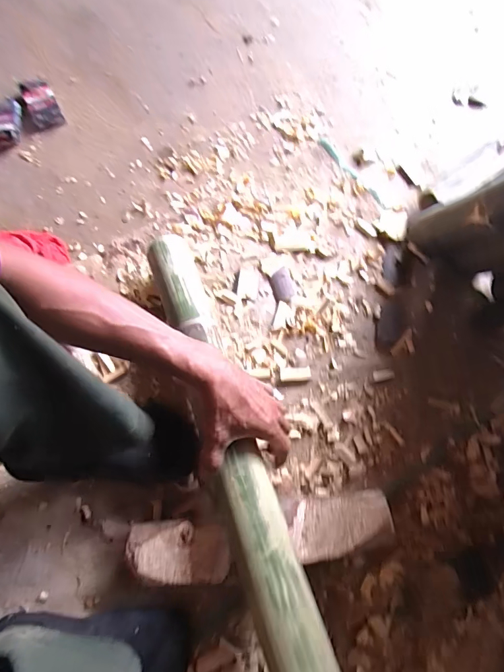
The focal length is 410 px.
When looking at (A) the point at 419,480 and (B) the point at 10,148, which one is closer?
(A) the point at 419,480

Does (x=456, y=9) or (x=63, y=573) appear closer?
(x=63, y=573)

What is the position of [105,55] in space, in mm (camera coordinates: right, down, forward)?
(-299, -573, 834)

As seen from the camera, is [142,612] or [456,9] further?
[456,9]

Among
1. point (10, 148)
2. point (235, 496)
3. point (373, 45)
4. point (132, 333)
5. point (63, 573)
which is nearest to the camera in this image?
point (132, 333)

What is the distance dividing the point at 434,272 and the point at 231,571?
54.8 cm

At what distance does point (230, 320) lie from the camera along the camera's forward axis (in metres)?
0.664

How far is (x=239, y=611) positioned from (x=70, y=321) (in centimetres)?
42.3

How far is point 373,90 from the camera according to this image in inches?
32.66

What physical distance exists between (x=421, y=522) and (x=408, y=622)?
0.386 feet

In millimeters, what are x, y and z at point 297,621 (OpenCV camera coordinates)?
(47, 291, 415)

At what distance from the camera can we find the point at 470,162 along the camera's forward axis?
702mm

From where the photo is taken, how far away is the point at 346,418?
60.6cm

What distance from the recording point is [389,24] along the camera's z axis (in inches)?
36.50

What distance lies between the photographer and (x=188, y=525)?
509 mm

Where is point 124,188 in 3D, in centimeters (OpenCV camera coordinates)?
(-23.9, -27.6, 76.2)

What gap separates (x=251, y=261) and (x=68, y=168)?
0.399 meters

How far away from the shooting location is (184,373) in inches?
17.41

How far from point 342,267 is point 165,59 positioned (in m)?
0.600

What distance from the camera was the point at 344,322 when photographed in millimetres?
656

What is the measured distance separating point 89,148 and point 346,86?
0.533 metres

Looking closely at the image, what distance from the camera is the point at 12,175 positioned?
774 mm

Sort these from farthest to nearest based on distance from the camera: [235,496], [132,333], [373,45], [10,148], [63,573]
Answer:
[373,45], [10,148], [63,573], [235,496], [132,333]
